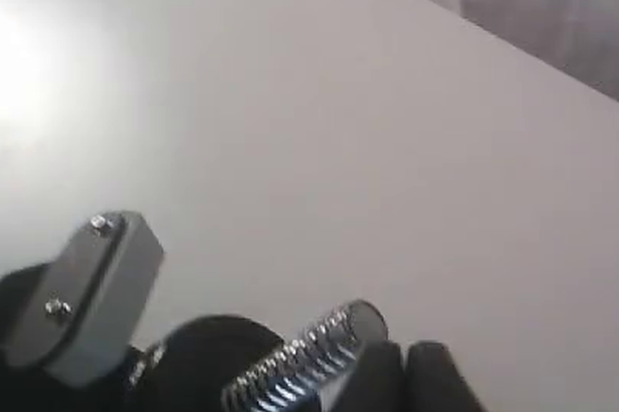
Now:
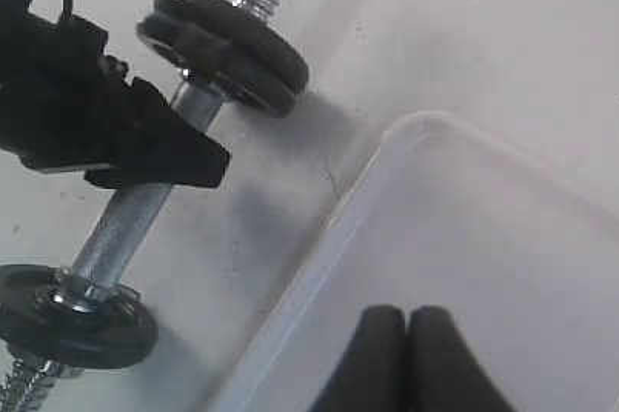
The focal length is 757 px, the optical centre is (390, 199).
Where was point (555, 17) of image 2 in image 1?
[588, 383]
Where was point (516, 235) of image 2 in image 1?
out of view
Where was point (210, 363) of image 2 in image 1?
out of view
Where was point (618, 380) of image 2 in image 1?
out of view
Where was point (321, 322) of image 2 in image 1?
out of view
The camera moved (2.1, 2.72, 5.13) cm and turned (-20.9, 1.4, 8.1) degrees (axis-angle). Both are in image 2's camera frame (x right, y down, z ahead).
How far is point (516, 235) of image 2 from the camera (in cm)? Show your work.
In image 1: out of view, so can't triangulate
Depth ~ 42.9 cm
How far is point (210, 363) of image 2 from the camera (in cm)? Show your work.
In image 1: out of view, so can't triangulate
Depth ~ 43.6 cm
